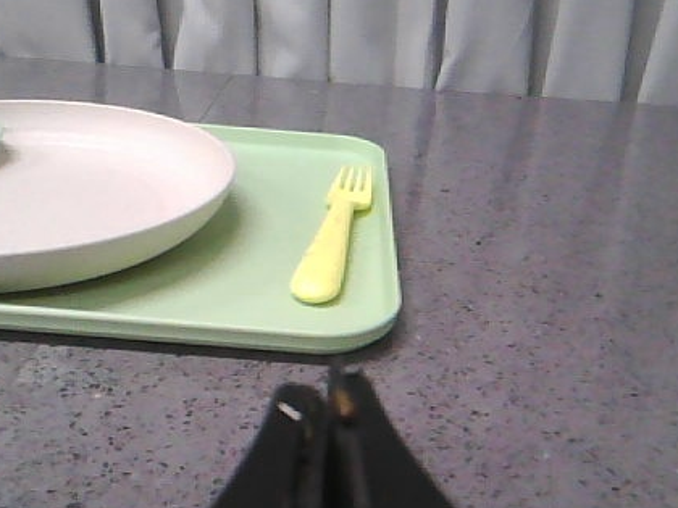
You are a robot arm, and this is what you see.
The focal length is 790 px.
<question>Are the camera and the surface at x=512, y=204 separated by more than 25cm? Yes or no?</question>
<answer>yes</answer>
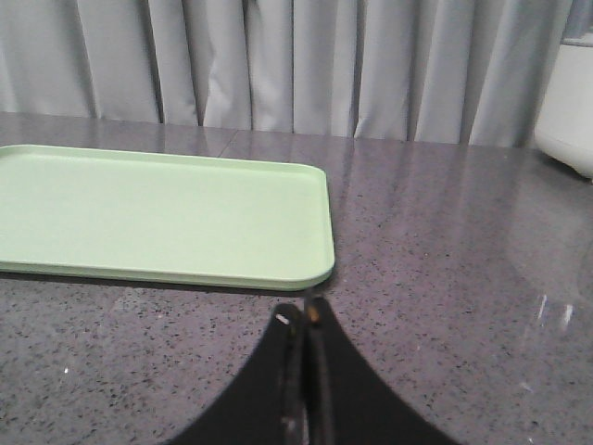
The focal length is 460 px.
<question>Are the camera and the green tray at x=167, y=213 separated by more than 60cm? Yes or no?</question>
<answer>no</answer>
